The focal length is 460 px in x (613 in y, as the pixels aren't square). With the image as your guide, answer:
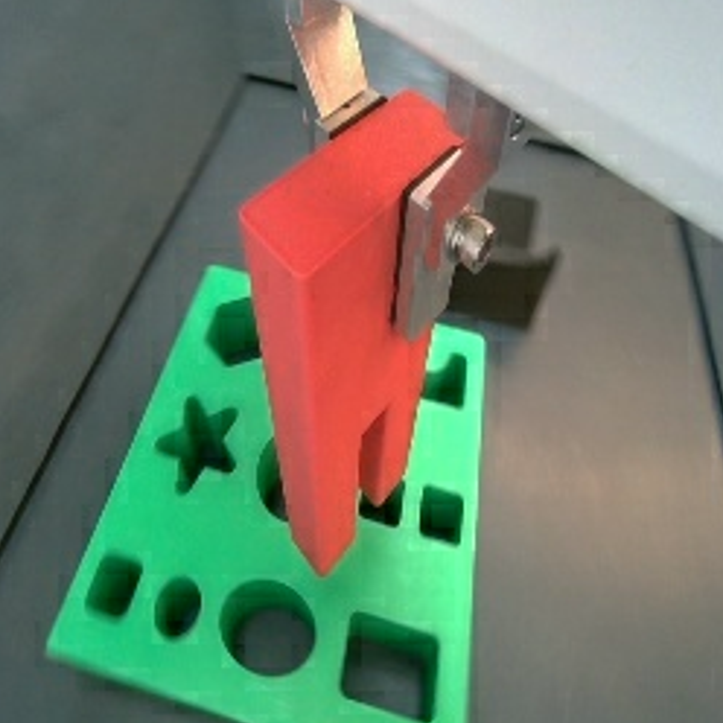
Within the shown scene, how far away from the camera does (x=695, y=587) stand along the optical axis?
334mm

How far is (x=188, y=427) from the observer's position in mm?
319

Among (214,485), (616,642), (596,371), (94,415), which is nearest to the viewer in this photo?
(214,485)

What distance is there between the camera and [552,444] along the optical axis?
0.381 m

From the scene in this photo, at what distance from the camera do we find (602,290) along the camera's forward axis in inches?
18.30

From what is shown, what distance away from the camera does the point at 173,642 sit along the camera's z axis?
0.250 metres

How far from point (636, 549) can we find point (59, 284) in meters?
0.487

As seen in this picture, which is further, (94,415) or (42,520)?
(94,415)

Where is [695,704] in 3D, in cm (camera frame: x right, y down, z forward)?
(21.9, 16.9, 30.0)

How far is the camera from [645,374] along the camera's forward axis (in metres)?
0.420

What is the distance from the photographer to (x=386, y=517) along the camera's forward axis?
0.336 m

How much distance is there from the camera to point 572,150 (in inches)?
22.45

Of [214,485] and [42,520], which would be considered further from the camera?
[42,520]

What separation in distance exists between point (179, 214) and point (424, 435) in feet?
1.060

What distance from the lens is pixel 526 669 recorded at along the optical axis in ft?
0.993

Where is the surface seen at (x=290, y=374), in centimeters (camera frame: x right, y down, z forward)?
(-2.1, 0.3, 13.3)

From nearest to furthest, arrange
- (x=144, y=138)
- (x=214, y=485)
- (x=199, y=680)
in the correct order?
(x=199, y=680)
(x=214, y=485)
(x=144, y=138)

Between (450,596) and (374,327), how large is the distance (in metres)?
0.178

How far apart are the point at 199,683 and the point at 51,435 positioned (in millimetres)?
208

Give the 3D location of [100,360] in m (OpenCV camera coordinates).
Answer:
(-0.225, -0.001, 0.388)

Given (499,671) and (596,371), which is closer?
(499,671)

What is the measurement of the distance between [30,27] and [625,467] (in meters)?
0.555

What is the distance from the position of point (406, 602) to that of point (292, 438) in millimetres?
152
